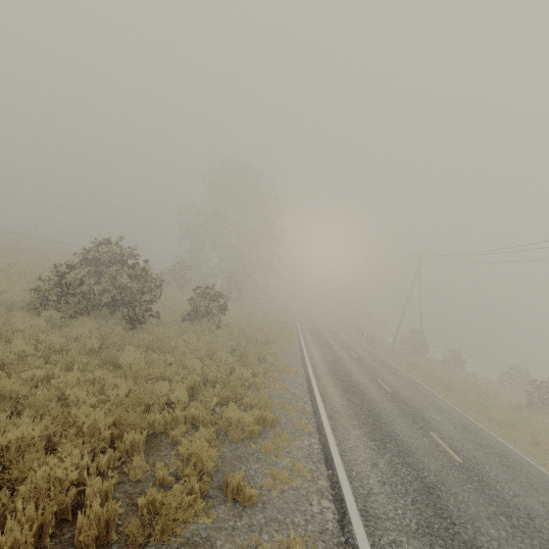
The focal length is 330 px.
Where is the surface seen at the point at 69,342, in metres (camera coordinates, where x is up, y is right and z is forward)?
(-1.95, -5.88, 9.43)

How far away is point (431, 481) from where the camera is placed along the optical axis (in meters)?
7.30

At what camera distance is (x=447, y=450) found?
9.39 meters

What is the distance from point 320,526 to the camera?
5.29 meters

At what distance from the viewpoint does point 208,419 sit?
7.29 metres

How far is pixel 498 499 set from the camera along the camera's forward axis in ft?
23.9

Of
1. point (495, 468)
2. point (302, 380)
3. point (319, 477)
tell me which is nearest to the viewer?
point (319, 477)

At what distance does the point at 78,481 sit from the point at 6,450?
1225mm

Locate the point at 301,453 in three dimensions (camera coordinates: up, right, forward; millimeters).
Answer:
(-4015, 605, 7441)

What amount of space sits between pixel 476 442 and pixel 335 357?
9.11 meters

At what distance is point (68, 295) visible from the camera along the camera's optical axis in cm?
1307

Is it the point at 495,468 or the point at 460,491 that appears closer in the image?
the point at 460,491

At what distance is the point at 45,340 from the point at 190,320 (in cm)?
877

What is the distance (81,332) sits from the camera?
1056 centimetres

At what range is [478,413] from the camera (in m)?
16.5

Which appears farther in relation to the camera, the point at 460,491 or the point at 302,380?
the point at 302,380

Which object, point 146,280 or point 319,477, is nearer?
point 319,477

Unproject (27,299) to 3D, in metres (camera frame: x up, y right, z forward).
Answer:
(-1.02, -10.14, 13.41)

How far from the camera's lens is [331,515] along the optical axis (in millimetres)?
5561

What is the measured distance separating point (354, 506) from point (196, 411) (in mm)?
3700

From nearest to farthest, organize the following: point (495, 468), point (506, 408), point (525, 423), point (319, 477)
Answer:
1. point (319, 477)
2. point (495, 468)
3. point (525, 423)
4. point (506, 408)

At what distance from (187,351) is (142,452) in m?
6.42
